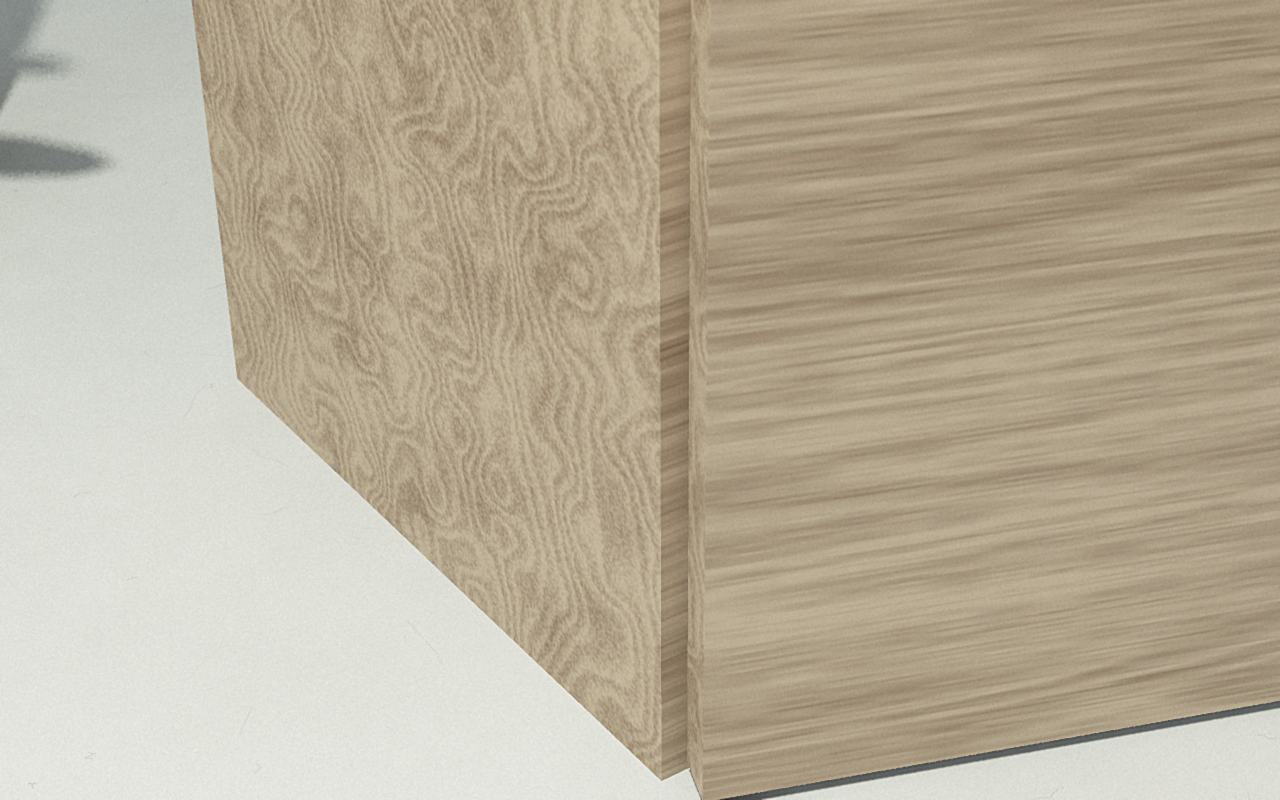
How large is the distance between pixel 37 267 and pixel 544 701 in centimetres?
28.4

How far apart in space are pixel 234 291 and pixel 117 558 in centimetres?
9.6

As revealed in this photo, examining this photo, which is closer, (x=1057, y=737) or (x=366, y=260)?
(x=1057, y=737)

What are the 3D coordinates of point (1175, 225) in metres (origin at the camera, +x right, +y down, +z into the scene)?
(0.109, -0.036, 0.451)

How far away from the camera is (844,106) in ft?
1.37

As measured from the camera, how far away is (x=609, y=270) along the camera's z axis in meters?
0.46

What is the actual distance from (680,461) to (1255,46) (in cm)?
14.3

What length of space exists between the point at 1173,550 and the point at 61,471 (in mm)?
310

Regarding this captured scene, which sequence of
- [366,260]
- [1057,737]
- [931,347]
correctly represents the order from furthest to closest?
[366,260]
[1057,737]
[931,347]

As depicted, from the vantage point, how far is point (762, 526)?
0.47m

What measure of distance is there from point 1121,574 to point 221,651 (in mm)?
222

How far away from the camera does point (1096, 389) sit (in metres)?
0.47

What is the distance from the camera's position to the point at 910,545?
1.567 feet

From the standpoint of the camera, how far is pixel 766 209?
1.397 ft

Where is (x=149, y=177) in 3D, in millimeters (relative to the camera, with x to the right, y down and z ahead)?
(-174, -79, 785)

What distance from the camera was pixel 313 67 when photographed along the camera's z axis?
1.806 feet

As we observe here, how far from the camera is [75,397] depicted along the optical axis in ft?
2.16

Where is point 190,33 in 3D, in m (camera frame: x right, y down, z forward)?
(-0.182, -0.149, 0.898)

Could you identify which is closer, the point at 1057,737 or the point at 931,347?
the point at 931,347

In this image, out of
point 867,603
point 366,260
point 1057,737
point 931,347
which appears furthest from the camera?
point 366,260

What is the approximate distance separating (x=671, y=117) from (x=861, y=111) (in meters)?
0.04

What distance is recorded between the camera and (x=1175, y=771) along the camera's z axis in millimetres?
514
